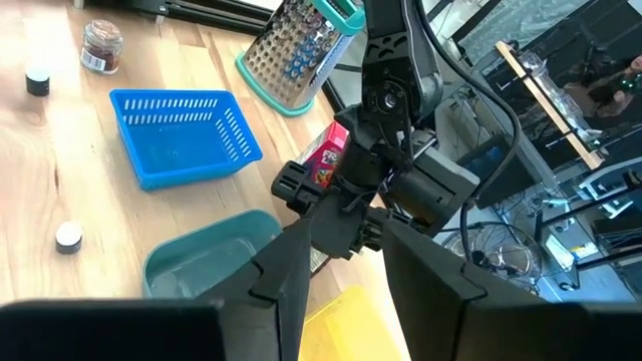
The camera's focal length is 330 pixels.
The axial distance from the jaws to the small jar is 0.318 m.
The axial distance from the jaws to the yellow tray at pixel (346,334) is 0.235 m.
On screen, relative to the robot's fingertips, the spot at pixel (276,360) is lower.
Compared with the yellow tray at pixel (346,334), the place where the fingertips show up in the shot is higher.
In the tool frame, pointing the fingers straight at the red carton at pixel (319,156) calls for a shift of 0.011 m left and 0.071 m down.
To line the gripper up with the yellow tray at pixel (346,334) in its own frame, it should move 0.025 m right and 0.289 m down.
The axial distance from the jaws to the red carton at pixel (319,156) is 0.325 m.
